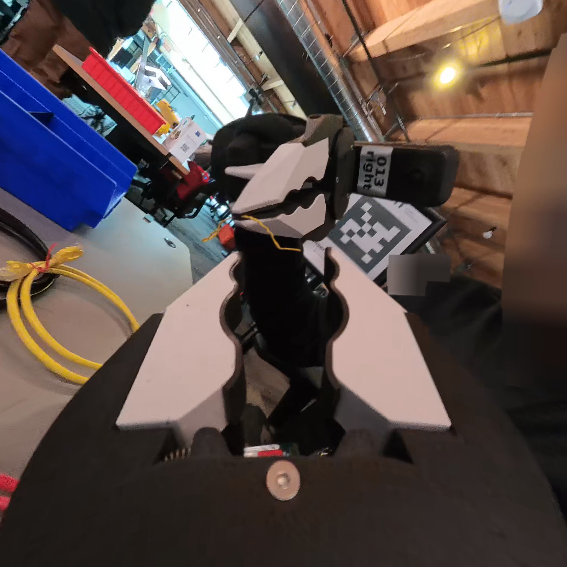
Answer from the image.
The point at [265, 208] vs the point at [41, 487]: how much deeper into the scene is the first in cm? Answer: 10.1 cm
The point at [113, 115] vs the point at [486, 368]: how much deeper into the scene is the first in cm? Answer: 112.7 cm
The point at [520, 50] vs the point at [294, 395]: how much deeper into the scene is the first in cm? Answer: 191.9 cm
How far off is the point at [390, 53] from whoever took this picture in cm? Answer: 346.0 cm
Between the point at [41, 487] and the point at [294, 395], what's the distance in cm? Answer: 50.4 cm
In the actual world, the point at [390, 53] is how far from the point at [486, 368] in cm? Answer: 438.5 cm
Not the pixel distance, the real one: how far is the point at [265, 208] from the point at [113, 115] in cm? Answer: 179.3 cm
